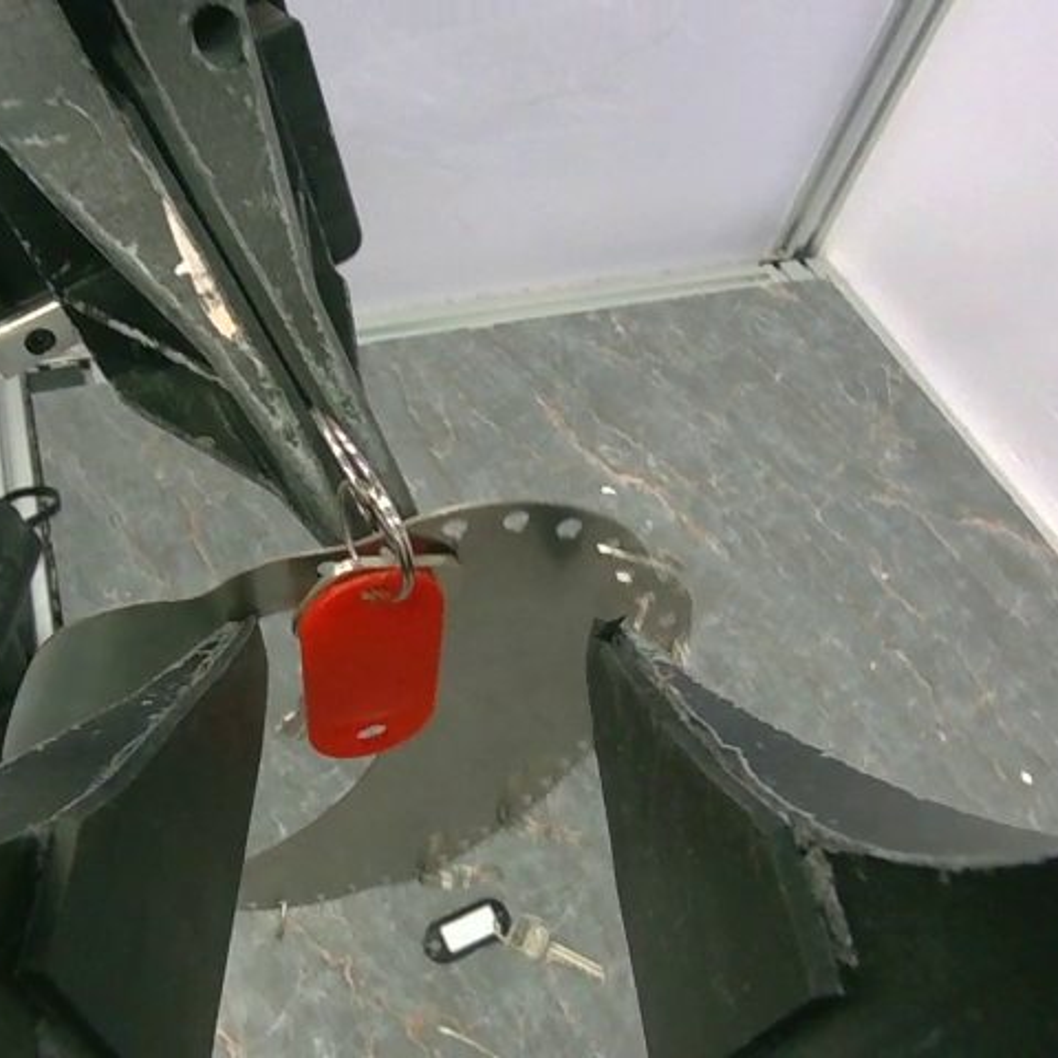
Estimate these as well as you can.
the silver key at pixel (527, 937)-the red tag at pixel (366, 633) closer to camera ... The red tag.
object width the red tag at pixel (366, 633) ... 2 centimetres.
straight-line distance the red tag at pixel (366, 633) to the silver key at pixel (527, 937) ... 42 centimetres.
